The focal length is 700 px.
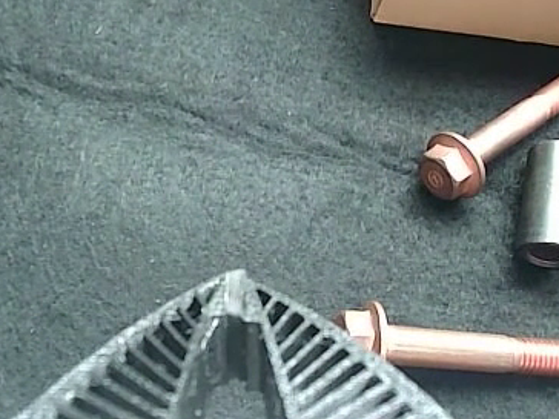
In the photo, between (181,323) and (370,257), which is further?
(370,257)

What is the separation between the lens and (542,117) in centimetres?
19.8

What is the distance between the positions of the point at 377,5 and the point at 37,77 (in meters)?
0.10

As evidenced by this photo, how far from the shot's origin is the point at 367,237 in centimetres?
18.1

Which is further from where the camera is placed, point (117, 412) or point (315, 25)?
point (315, 25)

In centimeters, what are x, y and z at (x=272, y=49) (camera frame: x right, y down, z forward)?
(-0.2, -4.6, 19.8)

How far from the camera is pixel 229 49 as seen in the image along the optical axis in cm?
19.5

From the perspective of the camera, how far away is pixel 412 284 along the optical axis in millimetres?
179

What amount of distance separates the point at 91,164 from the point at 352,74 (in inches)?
3.04

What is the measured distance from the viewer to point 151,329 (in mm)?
116

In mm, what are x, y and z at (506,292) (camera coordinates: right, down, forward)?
(60, 22, 183)

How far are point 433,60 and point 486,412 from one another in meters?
0.10

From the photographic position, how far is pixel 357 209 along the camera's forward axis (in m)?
0.18

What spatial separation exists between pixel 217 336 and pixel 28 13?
0.12 meters

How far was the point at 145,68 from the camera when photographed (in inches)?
7.46

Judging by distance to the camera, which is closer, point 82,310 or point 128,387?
point 128,387

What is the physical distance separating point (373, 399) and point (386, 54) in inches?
5.11

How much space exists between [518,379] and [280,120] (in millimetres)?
90

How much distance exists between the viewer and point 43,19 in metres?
0.19

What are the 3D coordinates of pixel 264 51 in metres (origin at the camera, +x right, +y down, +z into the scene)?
(-0.004, -0.045, 0.197)

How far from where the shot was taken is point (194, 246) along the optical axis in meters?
0.17
